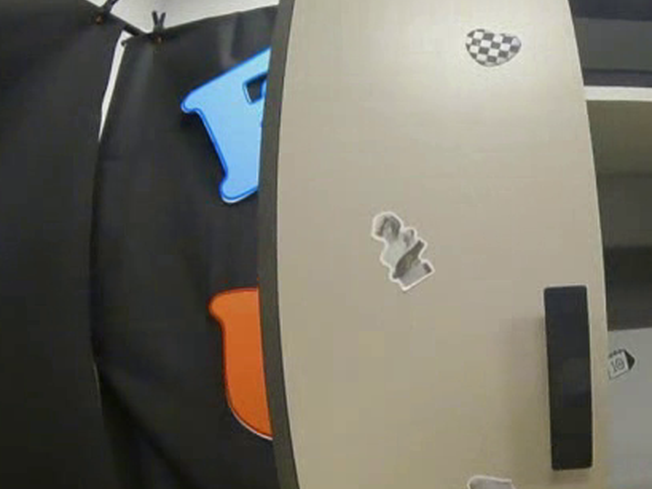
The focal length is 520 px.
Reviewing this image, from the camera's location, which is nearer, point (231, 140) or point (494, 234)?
point (494, 234)

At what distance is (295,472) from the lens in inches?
14.79

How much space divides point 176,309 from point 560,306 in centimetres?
72.0

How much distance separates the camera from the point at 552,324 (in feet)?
1.034

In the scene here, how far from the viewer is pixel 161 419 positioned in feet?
2.796

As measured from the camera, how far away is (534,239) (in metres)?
0.345

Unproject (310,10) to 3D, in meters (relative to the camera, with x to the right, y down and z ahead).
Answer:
(-0.030, -0.244, 0.431)

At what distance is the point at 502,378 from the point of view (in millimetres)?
337

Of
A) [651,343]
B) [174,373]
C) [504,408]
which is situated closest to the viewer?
[504,408]

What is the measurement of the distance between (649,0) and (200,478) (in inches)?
40.73

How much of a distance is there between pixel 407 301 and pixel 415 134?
14.5 centimetres

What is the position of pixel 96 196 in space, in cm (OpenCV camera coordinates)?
(-45.9, -11.4, 93.7)

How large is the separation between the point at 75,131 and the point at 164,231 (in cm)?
28.7

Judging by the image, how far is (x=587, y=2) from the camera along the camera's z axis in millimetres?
415

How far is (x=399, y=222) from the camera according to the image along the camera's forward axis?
373 mm

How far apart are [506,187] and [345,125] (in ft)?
0.453

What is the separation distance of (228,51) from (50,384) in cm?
77.7

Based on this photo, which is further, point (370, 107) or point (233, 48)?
point (233, 48)

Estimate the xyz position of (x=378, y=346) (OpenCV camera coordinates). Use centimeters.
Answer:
(3.7, 8.4, 36.5)

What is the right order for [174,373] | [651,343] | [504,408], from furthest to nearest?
[174,373], [651,343], [504,408]

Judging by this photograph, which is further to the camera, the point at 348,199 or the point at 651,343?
the point at 651,343

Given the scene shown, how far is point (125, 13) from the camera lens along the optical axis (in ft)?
3.315

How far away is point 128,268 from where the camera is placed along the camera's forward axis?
90.7 centimetres
